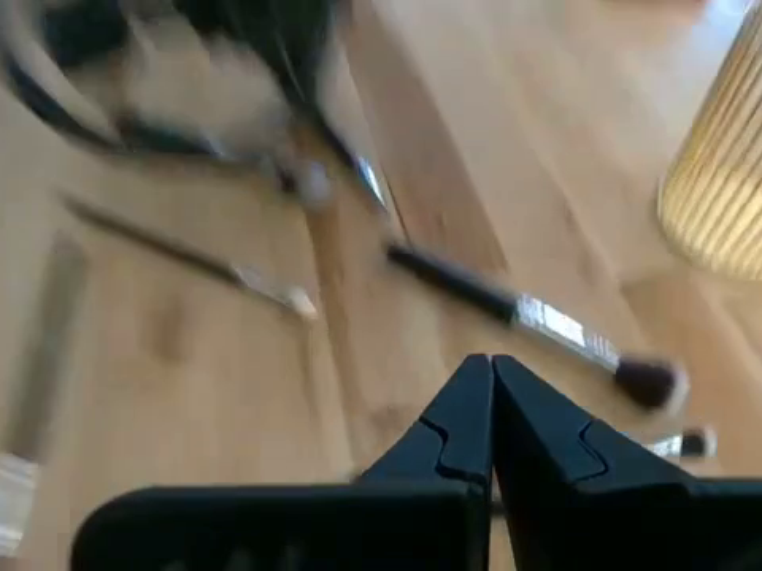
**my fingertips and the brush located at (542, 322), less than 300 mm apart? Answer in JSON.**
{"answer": true}

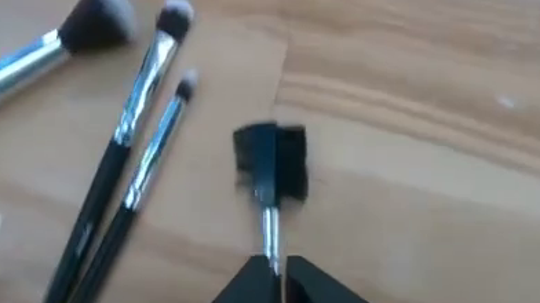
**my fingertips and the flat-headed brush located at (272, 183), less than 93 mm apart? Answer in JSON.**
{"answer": true}

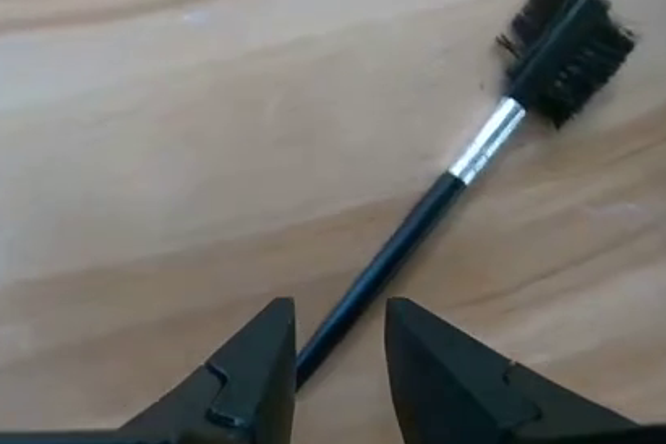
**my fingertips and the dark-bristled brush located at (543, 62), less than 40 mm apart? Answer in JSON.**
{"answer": false}

